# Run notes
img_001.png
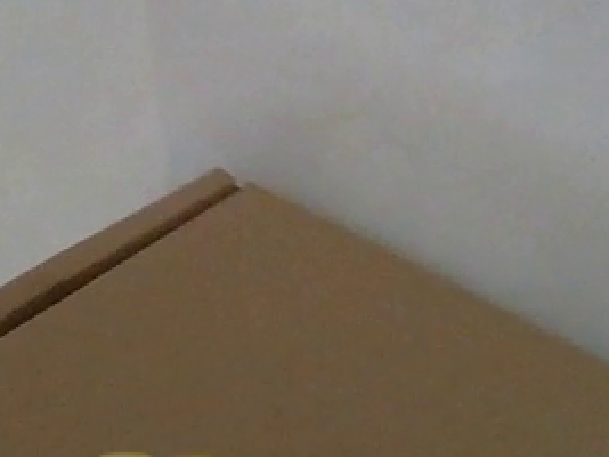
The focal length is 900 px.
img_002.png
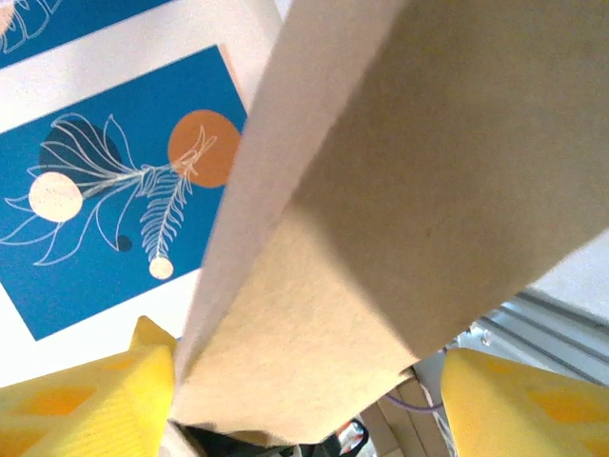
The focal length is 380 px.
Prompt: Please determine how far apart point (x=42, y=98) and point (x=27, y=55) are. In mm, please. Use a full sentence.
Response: The 3D distance between point (x=42, y=98) and point (x=27, y=55) comes to 83 mm.

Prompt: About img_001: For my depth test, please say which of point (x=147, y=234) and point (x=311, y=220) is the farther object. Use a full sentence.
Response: In terms of distance to the camera, between point (x=147, y=234) and point (x=311, y=220) the larger belongs to point (x=311, y=220).

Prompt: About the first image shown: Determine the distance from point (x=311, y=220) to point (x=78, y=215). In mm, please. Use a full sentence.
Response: Taking depth into account, point (x=311, y=220) and point (x=78, y=215) are 79 mm apart.

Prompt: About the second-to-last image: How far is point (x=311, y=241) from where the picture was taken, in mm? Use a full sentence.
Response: The distance from the camera to point (x=311, y=241) is 223 mm.

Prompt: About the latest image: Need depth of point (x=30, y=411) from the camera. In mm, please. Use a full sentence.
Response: The distance between the lens and point (x=30, y=411) is 64 mm.

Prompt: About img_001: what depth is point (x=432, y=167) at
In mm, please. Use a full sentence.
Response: The depth at point (x=432, y=167) is 241 mm.

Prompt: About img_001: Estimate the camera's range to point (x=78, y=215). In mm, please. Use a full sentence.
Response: The distance between the lens and point (x=78, y=215) is 270 mm.

